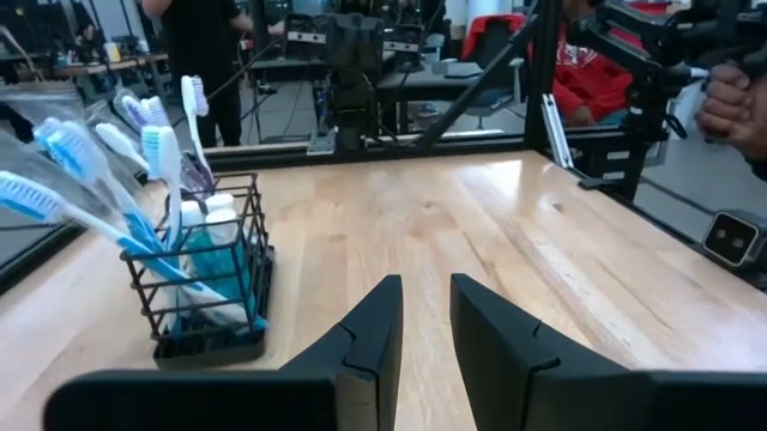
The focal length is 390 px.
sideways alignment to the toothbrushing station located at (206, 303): 0.140 meters left.
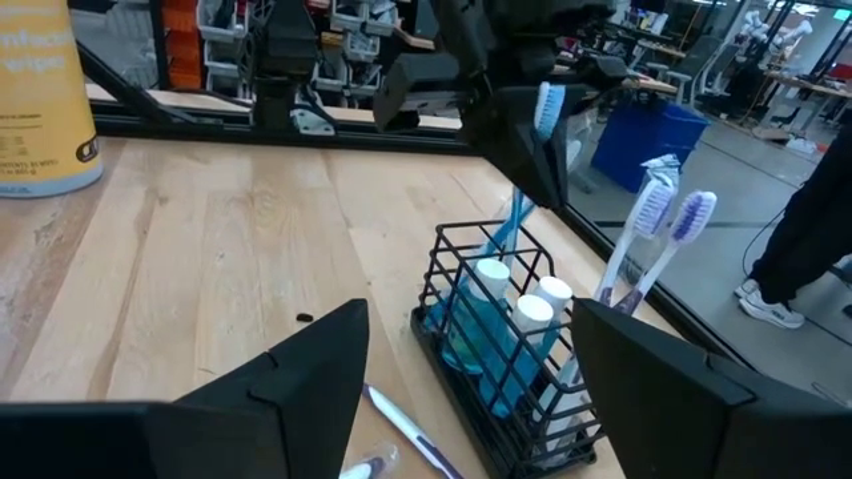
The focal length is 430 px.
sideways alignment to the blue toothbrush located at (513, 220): 0.053 meters right.
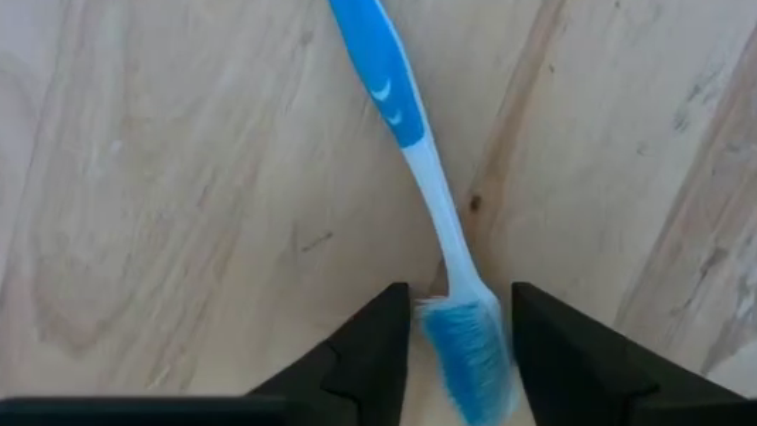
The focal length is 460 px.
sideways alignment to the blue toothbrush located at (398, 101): 0.013 meters left.
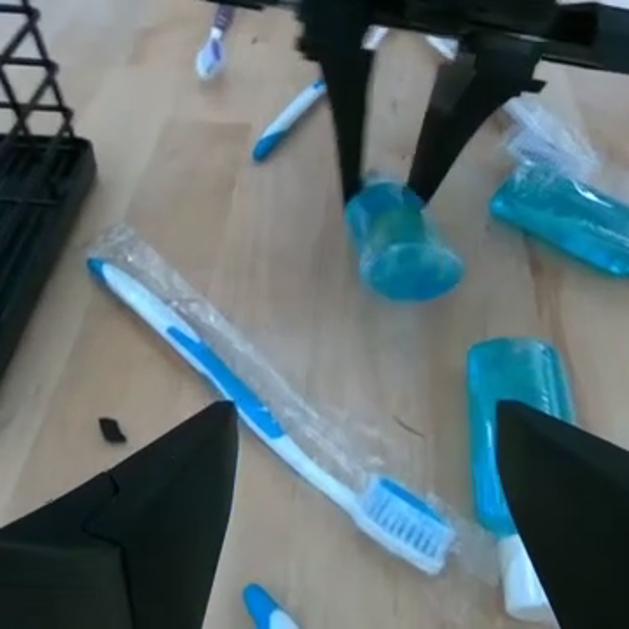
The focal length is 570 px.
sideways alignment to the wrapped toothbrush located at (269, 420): 0.024 meters left.
